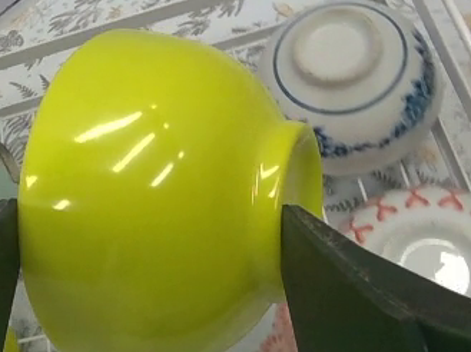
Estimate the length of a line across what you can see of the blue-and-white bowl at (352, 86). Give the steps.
Physical size ≈ 10.3 cm
Edge pixels: (309, 9), (406, 153)
Size in the image = √((406 − 309)² + (153 − 9)²) = 174 px
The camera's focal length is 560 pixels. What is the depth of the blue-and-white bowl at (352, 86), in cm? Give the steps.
Depth = focal length × physical size / size in the image = 560 × 10.3 / 174 = 33.1 cm
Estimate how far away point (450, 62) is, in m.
0.299
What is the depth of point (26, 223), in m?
0.140
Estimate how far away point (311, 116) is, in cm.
32.4
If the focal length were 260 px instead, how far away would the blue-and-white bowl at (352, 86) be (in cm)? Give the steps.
Depth = focal length × physical size / size in the image = 260 × 10.3 / 174 = 15.4 cm
